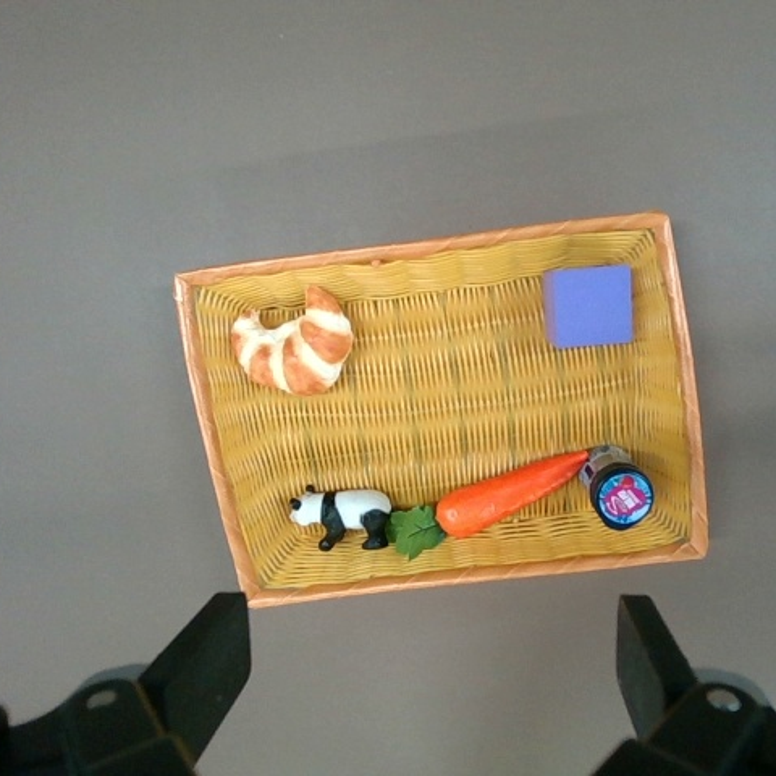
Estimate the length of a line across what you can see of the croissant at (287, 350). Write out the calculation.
Physical size ≈ 9.5 cm
Edges: (244, 368), (349, 325)
Size in the image = √((349 − 244)² + (368 − 325)²) = 113 px
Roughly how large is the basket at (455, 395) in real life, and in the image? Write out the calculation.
Physical size ≈ 39.6 cm
Edges: (206, 442), (694, 381)
Size in the image = √((694 − 206)² + (442 − 381)²) = 492 px
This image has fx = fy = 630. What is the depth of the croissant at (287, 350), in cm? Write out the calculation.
Depth = focal length × physical size ÷ size in the image = 630 × 9.5 ÷ 113 = 53.0 cm
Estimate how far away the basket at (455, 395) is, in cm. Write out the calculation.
Depth = focal length × physical size ÷ size in the image = 630 × 39.6 ÷ 492 = 50.7 cm
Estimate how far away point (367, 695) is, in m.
0.607
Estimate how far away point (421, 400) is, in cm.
56.2
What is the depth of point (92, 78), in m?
0.534
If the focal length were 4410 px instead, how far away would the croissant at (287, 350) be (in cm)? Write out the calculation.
Depth = focal length × physical size ÷ size in the image = 4410 × 9.5 ÷ 113 = 370.8 cm
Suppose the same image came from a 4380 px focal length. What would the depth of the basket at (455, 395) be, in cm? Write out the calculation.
Depth = focal length × physical size ÷ size in the image = 4380 × 39.6 ÷ 492 = 352.5 cm
